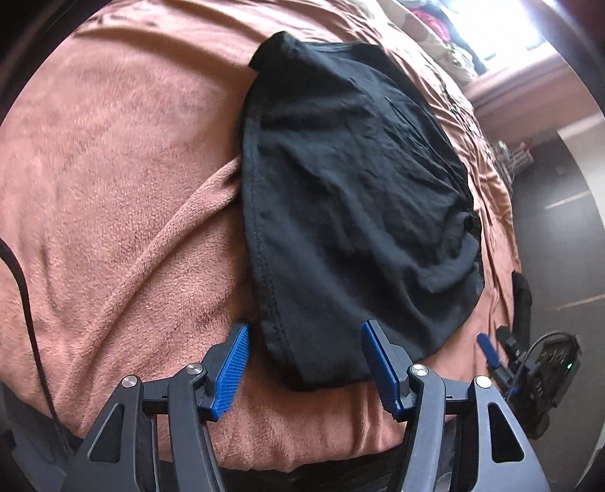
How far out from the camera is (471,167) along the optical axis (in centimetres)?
42.9

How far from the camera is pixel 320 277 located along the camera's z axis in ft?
0.364

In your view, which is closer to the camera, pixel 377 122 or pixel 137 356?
pixel 137 356

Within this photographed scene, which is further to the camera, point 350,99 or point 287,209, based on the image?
point 350,99

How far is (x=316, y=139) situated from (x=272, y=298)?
10.3 centimetres

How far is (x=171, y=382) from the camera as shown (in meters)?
0.061

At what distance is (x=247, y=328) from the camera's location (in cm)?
9.8

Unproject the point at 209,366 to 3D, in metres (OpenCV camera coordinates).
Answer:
(-0.034, 0.037, 0.073)

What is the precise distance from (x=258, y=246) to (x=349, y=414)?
117 mm

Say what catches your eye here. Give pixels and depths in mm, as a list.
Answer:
- brown fleece blanket [113,169]: 81 mm

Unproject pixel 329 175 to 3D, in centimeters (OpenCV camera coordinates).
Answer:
(1.5, -5.1, 12.9)

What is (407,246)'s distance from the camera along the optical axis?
14.8cm

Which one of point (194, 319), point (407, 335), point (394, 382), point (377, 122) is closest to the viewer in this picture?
point (394, 382)

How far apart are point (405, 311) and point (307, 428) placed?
0.300 feet

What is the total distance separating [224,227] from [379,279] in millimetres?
88

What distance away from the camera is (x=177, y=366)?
0.274 feet

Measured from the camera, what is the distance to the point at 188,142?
0.106m

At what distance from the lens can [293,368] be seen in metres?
0.095
